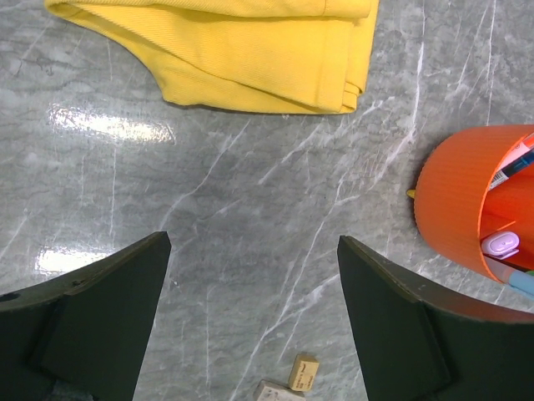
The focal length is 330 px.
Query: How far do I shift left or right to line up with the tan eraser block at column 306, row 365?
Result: Right: 47 mm.
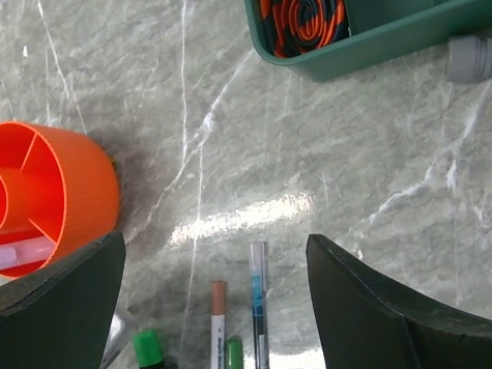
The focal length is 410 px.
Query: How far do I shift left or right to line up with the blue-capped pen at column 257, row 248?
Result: Right: 31 mm.
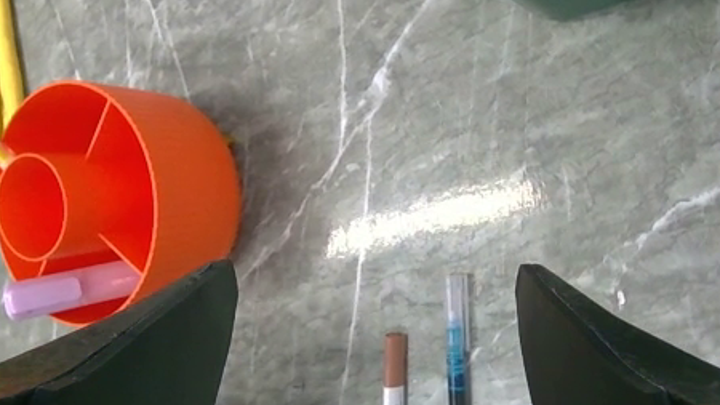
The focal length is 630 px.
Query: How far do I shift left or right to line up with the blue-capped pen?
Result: Right: 41 mm.
